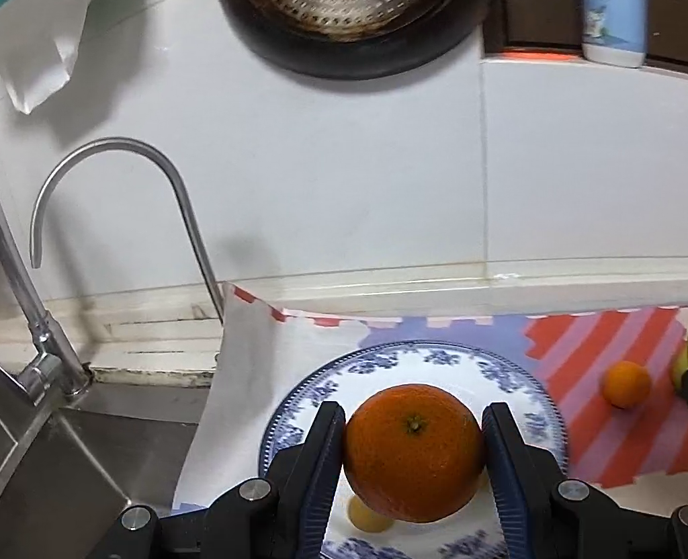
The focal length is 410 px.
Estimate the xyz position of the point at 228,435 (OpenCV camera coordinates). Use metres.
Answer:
(-0.095, 0.119, 0.301)

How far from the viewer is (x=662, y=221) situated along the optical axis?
12.22 inches

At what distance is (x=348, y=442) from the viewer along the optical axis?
0.344ft

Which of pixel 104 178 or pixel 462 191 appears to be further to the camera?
pixel 104 178

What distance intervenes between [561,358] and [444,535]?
0.647ft

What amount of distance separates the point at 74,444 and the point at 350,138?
0.428 metres

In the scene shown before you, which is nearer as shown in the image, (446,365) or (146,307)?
(446,365)

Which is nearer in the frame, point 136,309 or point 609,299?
point 609,299

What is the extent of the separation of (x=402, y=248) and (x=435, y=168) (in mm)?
82

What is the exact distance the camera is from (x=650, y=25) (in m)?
0.272

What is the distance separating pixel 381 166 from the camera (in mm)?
343

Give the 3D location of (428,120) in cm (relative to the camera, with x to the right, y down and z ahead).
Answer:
(6.5, -13.1, 31.6)

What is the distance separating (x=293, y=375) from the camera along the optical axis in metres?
0.356

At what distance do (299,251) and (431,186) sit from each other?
13.9 cm

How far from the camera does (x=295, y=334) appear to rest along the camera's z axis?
1.257 feet

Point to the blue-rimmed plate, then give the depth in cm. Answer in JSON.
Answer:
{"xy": [526, 400], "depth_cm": 27.9}

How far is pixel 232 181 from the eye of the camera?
37.2cm

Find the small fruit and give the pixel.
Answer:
[368,515]

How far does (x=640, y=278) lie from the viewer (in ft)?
1.093

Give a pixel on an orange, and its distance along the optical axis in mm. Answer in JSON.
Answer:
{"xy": [413, 453], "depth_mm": 94}
